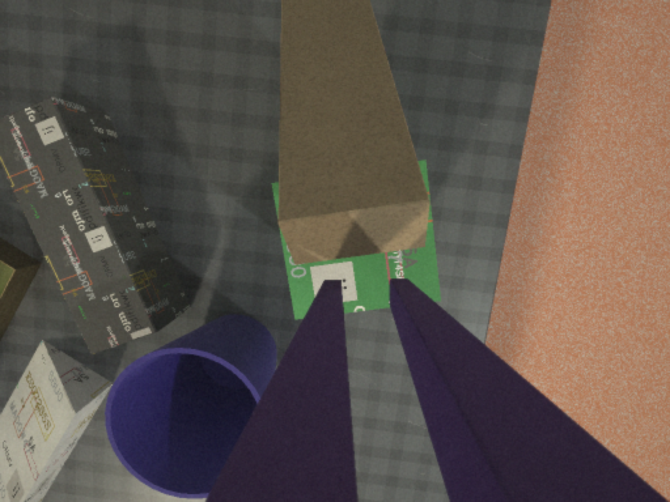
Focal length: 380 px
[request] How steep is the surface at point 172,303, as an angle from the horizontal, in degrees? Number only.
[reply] 90
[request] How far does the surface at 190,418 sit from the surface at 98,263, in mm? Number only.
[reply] 119
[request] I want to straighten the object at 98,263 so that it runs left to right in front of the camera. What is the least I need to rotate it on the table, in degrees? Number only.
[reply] 70
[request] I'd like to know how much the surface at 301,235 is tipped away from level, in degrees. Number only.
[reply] 46
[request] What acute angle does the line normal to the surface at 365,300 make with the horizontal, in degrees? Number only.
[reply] 90
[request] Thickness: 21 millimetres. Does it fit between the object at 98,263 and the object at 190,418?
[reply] no
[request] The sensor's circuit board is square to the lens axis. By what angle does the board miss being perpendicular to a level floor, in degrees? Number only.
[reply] 80
